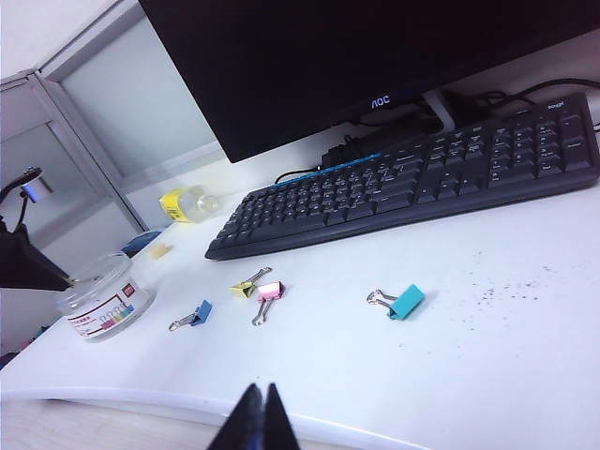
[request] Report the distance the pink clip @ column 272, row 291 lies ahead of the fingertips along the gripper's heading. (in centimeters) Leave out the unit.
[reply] 25.2
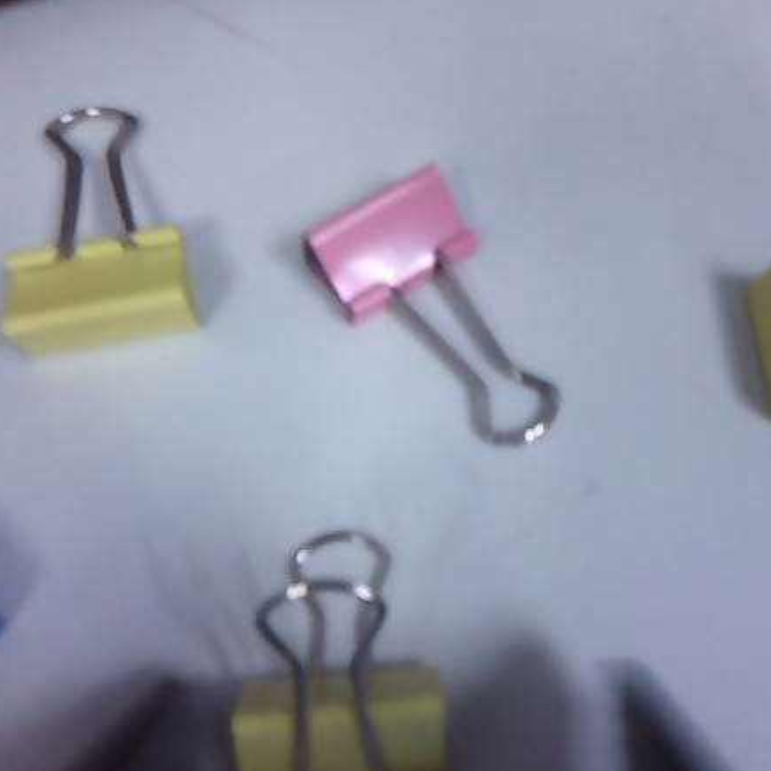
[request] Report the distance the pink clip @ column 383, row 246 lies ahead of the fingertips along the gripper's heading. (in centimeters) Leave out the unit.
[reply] 5.4
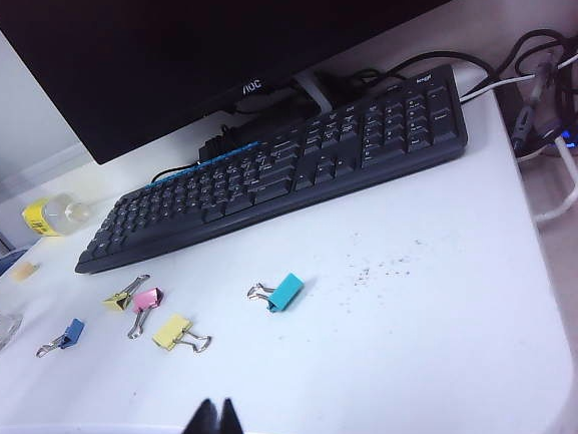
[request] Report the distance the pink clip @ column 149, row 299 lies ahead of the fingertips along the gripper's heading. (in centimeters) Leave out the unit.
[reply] 24.4
